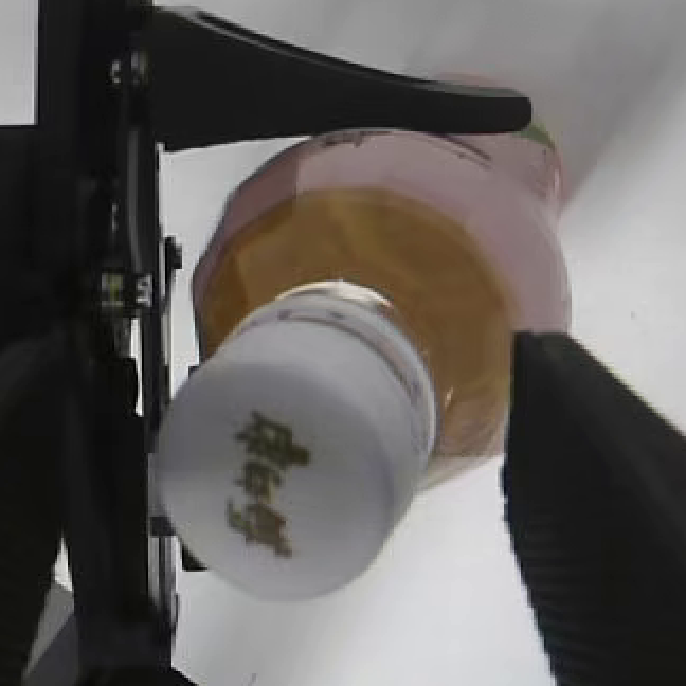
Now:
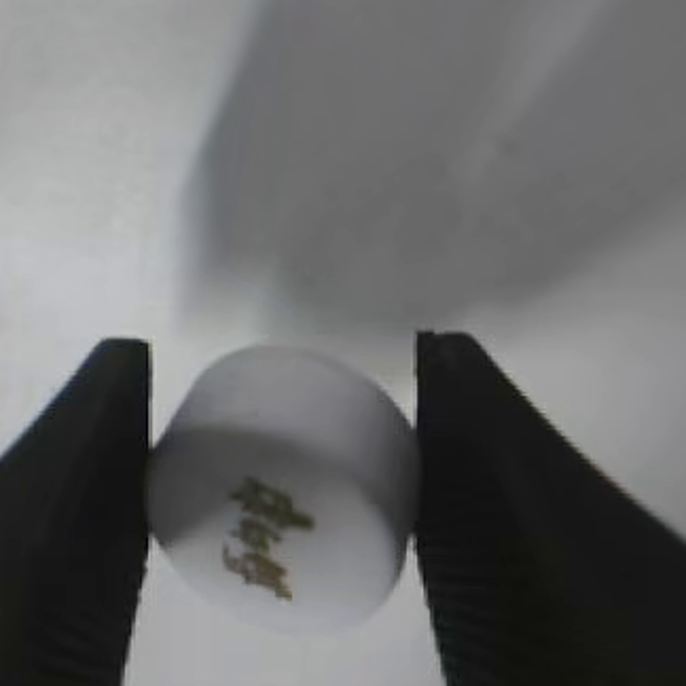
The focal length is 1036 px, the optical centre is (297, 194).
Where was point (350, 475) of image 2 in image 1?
moved
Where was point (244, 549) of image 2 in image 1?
moved
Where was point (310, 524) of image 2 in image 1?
moved
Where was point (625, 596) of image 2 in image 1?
on the gripper
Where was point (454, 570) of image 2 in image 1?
on the gripper
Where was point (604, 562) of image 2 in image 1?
on the gripper
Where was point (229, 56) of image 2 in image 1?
out of view
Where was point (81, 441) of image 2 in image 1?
on the gripper
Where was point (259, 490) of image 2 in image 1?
moved
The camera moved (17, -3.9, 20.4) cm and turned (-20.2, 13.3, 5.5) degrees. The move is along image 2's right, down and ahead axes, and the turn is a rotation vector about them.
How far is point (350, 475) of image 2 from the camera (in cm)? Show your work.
Match in image 1: it moved, so can't triangulate
Estimated depth ≈ 10.4 cm
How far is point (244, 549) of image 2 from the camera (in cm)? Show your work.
Match in image 1: it moved, so can't triangulate
Estimated depth ≈ 10.9 cm
